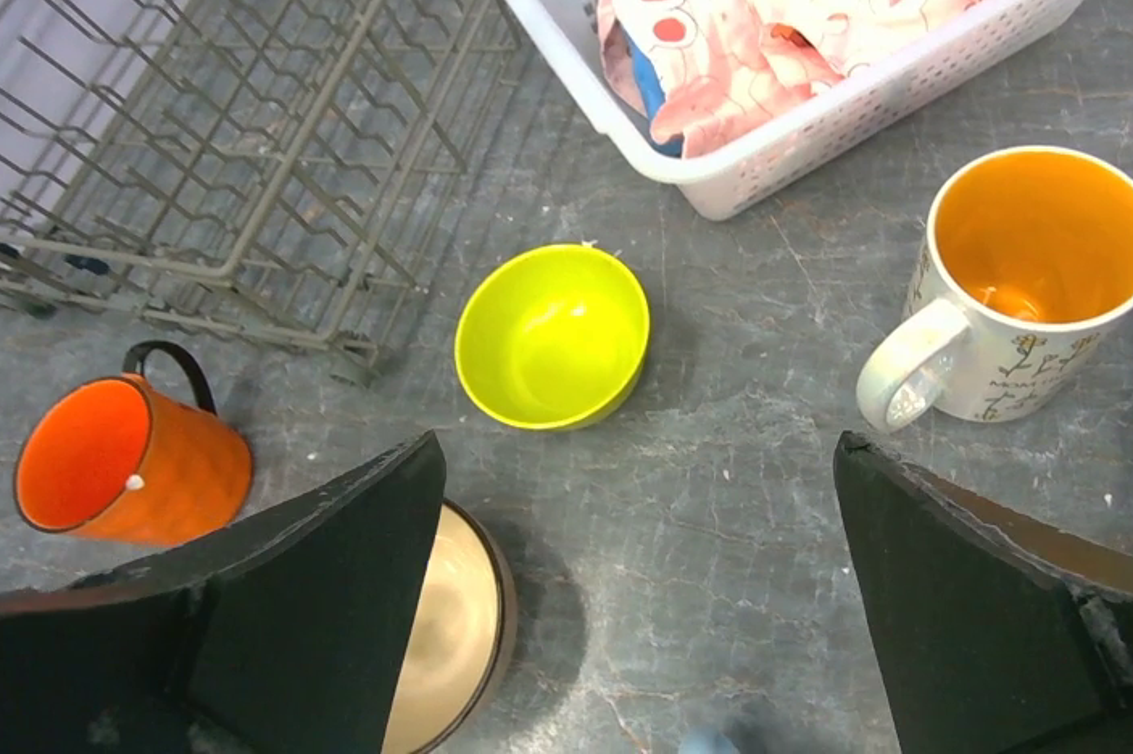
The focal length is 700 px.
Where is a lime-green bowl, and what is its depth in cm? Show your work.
Position in the image: (550, 342)
Edges: (552, 245), (552, 427)
Size in the image = 427 - 245 = 182 px
Actual size ≈ 10.7 cm
Depth = focal length * actual size / size in the image = 700 * 10.7 / 182 = 41.2 cm
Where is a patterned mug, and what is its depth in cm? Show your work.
Position in the image: (1043, 242)
Edges: (969, 419), (1081, 153)
Size in the image = sqrt((1081 - 969)^2 + (419 - 153)^2) = 289 px
Actual size ≈ 13.3 cm
Depth = focal length * actual size / size in the image = 700 * 13.3 / 289 = 32.2 cm
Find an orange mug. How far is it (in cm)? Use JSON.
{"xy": [99, 456], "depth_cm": 41.0}
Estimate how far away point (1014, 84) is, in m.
0.45
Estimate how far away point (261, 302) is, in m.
0.37
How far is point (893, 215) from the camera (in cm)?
43.0
